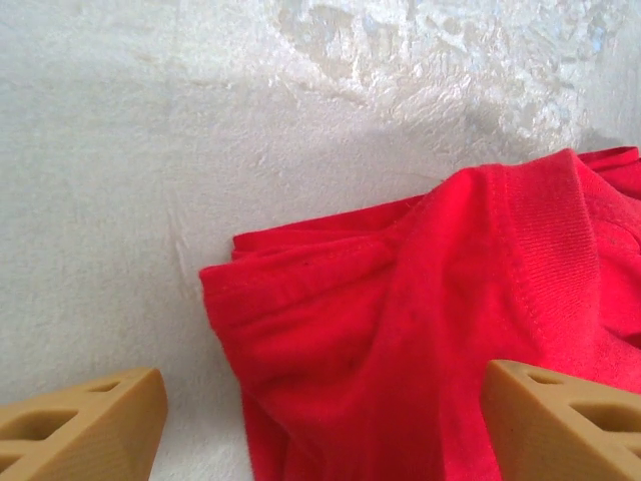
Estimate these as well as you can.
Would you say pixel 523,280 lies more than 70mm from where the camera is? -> yes
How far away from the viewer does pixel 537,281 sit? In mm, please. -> Close to 105mm.
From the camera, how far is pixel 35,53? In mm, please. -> Pixel 35,53 sits about 95mm away.
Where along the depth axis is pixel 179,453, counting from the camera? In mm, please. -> About 98mm.
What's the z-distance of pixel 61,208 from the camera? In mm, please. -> Looks like 94mm.
